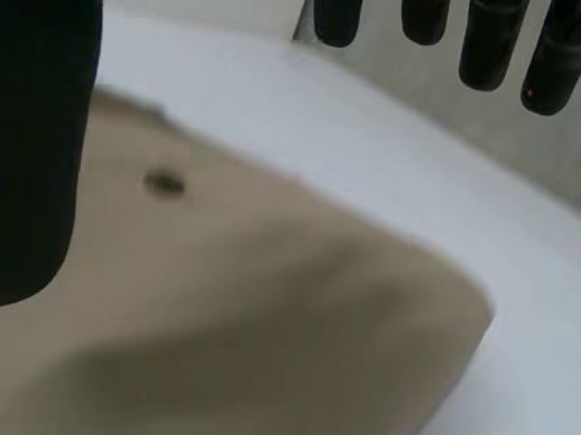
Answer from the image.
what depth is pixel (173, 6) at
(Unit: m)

0.794 m

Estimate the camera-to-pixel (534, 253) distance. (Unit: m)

0.518 m

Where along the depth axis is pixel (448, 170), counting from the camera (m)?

0.647 m

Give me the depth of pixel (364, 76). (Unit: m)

0.874 m

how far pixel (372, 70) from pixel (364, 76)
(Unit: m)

0.017 m

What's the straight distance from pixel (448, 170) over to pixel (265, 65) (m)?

0.304 m

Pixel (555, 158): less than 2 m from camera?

Yes

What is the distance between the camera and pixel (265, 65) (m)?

0.775 m

